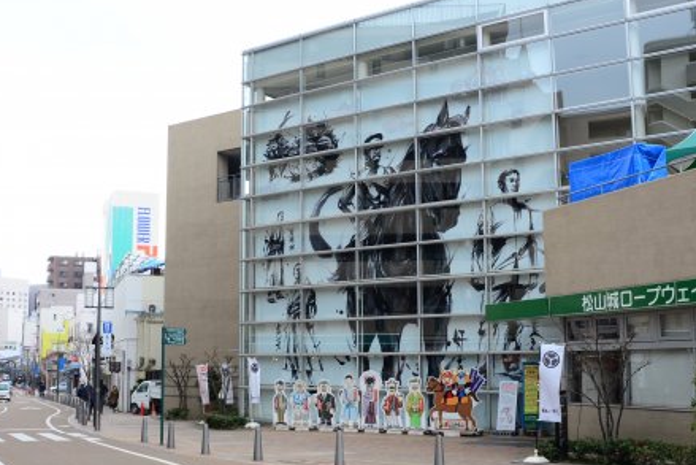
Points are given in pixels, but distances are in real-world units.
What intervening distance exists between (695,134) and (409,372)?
14.4 m

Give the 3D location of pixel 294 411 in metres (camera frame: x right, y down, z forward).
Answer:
(-2.12, 7.04, 34.32)

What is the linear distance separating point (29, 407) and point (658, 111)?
56424mm

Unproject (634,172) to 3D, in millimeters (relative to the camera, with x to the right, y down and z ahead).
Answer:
(7107, -1489, 22088)

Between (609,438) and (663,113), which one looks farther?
(663,113)

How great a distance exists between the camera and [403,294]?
32.8 meters

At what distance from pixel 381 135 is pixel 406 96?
1795mm

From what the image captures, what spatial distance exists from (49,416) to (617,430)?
128ft

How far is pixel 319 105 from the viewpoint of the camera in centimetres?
3633

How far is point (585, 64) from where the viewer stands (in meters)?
29.1

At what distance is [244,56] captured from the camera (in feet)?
128

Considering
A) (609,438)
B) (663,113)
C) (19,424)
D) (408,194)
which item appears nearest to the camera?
(609,438)

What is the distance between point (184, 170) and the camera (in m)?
46.9

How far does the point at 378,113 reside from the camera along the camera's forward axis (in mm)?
34364

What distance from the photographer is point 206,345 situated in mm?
44164

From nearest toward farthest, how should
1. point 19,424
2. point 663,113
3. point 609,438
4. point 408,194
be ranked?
point 609,438
point 663,113
point 408,194
point 19,424

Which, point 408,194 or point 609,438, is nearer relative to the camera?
point 609,438

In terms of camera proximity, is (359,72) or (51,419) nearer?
(359,72)

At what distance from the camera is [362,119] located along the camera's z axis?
34.9 meters

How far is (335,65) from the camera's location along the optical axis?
36141 mm

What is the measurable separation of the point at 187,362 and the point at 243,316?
7904 millimetres

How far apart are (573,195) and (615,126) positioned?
5.75 meters

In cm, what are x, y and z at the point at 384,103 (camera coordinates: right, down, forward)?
(141, -497, 3425)
